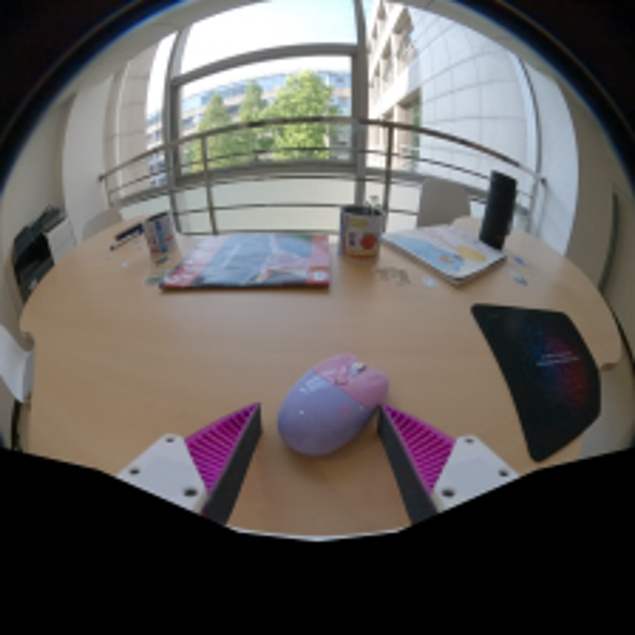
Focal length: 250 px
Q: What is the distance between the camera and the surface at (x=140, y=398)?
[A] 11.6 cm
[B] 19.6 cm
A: B
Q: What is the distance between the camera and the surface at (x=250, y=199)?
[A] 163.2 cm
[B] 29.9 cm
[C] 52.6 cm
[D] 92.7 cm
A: A
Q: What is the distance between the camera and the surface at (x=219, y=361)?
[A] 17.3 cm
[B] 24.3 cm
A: B
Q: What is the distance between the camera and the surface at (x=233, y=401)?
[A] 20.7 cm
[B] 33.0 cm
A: A
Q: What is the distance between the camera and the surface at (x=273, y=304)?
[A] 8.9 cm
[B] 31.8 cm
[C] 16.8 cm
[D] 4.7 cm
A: B
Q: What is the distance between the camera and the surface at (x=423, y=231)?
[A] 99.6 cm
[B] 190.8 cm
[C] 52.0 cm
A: C
